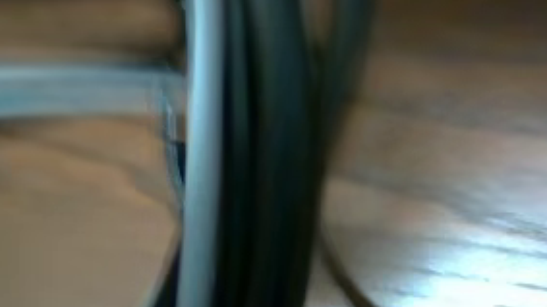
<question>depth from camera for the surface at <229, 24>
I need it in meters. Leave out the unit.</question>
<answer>0.151</answer>
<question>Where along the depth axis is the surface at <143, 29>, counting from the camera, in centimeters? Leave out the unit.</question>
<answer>17.7</answer>
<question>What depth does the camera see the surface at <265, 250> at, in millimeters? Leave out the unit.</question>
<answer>158</answer>
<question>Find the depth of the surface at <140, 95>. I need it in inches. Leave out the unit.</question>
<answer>7.2</answer>
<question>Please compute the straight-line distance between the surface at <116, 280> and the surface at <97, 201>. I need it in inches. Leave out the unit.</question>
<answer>1.1</answer>
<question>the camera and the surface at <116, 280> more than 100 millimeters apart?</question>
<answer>Yes.</answer>
